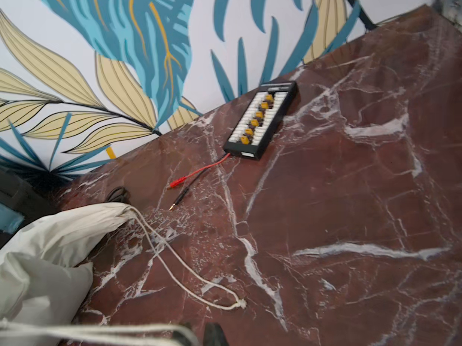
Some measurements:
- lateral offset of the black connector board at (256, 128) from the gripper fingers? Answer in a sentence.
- To line the gripper up with the black connector board at (256, 128), it needs to move 9.3 centimetres right.
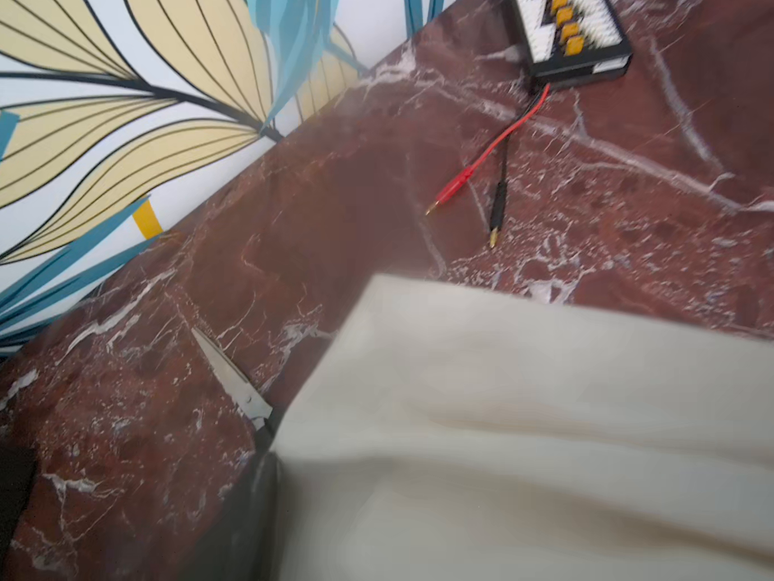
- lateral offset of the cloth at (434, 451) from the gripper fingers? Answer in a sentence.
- To line the gripper up with the cloth at (434, 451), it needs to move 5.5 centimetres right.
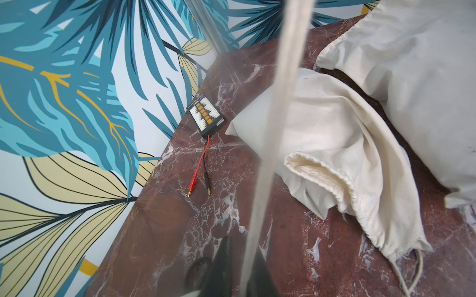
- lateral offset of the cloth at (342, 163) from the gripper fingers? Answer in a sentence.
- To line the gripper up with the cloth at (342, 163), it needs to move 10.4 centimetres right.
